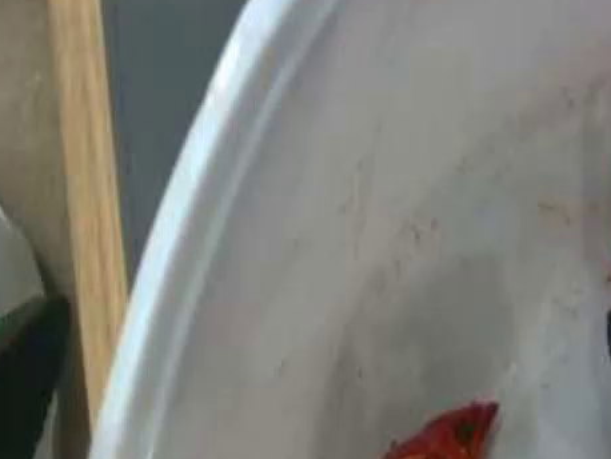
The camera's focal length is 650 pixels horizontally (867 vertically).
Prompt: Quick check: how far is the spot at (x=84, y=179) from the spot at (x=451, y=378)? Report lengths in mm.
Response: About 107 millimetres

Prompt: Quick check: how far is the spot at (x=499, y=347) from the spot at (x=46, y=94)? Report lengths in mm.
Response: About 947 millimetres

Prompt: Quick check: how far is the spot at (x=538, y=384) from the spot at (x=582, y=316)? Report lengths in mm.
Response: About 17 millimetres

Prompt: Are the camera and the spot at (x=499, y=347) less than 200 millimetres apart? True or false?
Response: True

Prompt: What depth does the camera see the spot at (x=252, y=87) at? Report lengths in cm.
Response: About 8.8 centimetres

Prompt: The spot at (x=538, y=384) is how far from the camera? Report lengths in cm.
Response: About 16.3 centimetres

